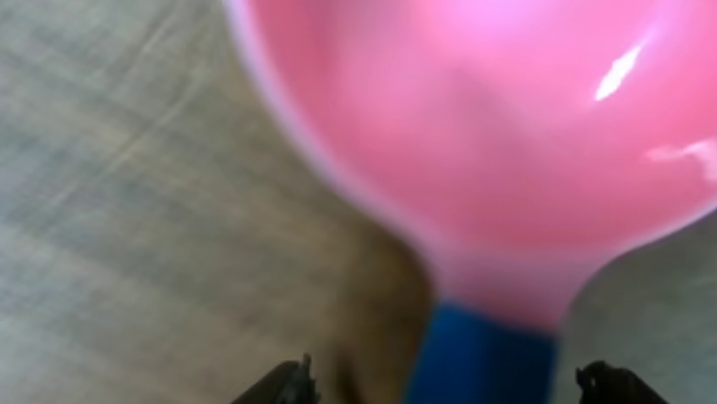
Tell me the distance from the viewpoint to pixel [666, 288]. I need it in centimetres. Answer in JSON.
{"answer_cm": 11.1}

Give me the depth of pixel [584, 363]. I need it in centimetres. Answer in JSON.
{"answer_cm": 11.3}

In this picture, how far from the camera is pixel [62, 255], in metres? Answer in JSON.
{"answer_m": 0.108}

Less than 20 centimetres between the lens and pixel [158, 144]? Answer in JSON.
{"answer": true}

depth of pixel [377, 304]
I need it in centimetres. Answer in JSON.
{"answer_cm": 11.0}

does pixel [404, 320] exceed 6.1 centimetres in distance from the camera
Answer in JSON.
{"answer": true}

